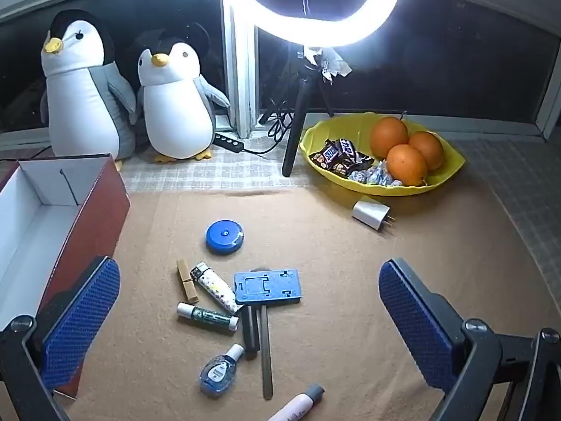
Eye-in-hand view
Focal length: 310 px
Input: What would you say the width of the round blue disc located at (225, 236) is?
Output: Roughly 5.0 centimeters.
Input: Tell me the distance between the yellow bowl located at (356, 125) and the round blue disc located at (225, 236).
Output: Roughly 33.6 centimeters in a straight line.
Input: What distance separates the yellow bowl located at (356, 125) from the camera?
Output: It's roughly 56.5 centimeters from the lens.
